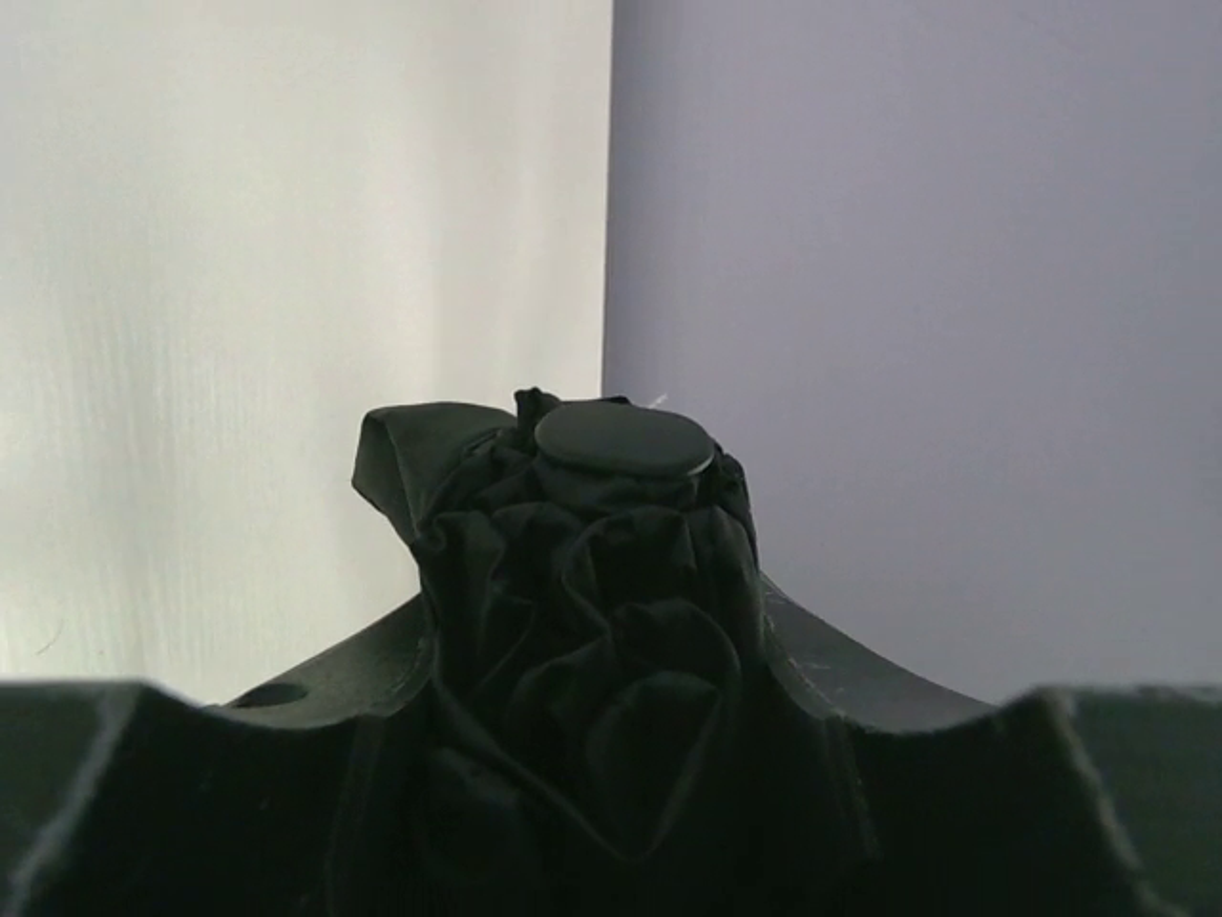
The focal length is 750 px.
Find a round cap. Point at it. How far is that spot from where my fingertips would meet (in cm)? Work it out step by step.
Where the fingertips would meet: at (608, 553), depth ≈ 14.9 cm
Round cap: at (623, 440), depth ≈ 10.9 cm
Forward = object depth - fingertip depth = 10.9 - 14.9 = -4.0 cm
Right of the fingertips ≈ 0.3 cm
Down from the fingertips ≈ -2.1 cm
Total distance = √(forward² + right² + down²) = √((-4.0)² + 0.3² + (-2.1)²) = 4.5 cm
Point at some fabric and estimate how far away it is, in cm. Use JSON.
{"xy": [592, 593], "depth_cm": 9.1}
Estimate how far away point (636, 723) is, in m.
0.081
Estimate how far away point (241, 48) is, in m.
0.349
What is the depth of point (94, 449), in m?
0.307
